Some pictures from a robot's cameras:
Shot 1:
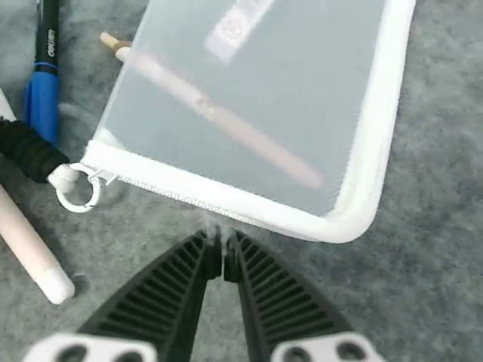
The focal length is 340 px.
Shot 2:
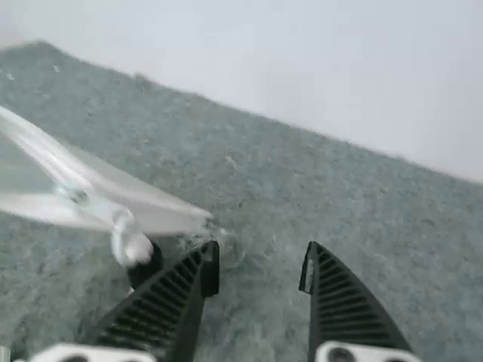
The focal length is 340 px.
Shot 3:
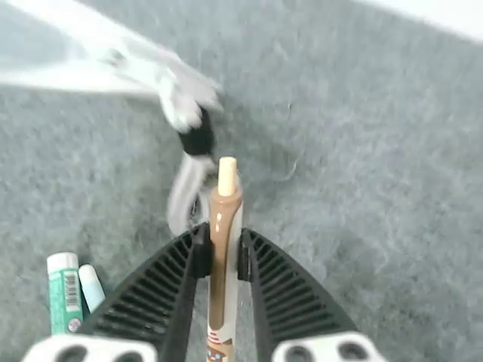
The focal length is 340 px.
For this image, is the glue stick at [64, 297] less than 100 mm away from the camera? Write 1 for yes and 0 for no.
0

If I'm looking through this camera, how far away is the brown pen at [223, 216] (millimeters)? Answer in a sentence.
The camera is 116 mm from the brown pen at [223, 216].

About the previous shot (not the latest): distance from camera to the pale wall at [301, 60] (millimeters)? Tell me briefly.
Looks like 395 mm.

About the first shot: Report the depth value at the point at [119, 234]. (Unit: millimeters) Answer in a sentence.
It's about 168 mm away.

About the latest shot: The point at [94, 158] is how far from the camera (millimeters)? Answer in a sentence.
The depth is 307 mm.

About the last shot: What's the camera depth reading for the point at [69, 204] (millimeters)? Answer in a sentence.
That's 286 mm.

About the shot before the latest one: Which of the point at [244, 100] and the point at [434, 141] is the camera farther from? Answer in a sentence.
It would be the point at [244, 100].

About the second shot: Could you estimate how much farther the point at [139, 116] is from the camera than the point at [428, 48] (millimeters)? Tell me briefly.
Roughly 108 mm farther from the camera.

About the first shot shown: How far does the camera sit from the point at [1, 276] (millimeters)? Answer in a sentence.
Its depth is about 164 mm.

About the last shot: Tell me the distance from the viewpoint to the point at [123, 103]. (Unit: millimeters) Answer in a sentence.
I'd estimate 337 mm.

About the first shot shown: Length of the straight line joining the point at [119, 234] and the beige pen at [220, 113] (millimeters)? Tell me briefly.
~80 mm

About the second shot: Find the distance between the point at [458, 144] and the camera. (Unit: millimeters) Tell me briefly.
About 366 mm from the camera.

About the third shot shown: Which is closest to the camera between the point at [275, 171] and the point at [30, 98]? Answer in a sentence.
That's the point at [275, 171].

